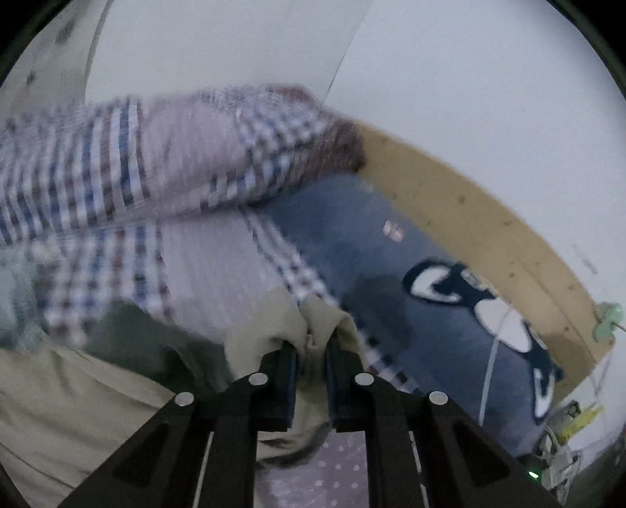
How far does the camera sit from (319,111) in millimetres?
586

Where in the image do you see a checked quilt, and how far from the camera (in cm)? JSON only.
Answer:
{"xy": [137, 164], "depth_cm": 37.2}

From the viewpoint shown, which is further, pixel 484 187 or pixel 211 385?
pixel 484 187

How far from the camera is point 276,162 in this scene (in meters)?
0.562

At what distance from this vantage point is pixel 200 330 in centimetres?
33.7

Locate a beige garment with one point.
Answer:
[78,395]

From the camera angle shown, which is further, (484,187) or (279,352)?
(484,187)

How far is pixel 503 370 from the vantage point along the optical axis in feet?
0.906

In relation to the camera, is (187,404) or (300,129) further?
(300,129)

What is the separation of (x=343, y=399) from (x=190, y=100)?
75.2 cm

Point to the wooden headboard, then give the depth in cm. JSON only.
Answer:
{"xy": [489, 235], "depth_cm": 51.8}

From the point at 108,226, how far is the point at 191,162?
0.236 meters

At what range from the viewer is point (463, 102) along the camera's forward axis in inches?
20.62

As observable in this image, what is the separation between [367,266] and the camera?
20.14 inches

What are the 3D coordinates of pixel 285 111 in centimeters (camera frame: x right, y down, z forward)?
(-6.0, -42.2, 53.6)

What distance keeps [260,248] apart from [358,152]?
449 mm

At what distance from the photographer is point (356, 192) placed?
664 mm

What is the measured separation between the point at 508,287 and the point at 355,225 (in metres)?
0.461

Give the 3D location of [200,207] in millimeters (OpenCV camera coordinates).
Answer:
(-260, -155, 528)

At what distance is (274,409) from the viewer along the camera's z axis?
6.7 centimetres

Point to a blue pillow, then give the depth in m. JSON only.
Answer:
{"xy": [450, 313], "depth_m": 0.381}
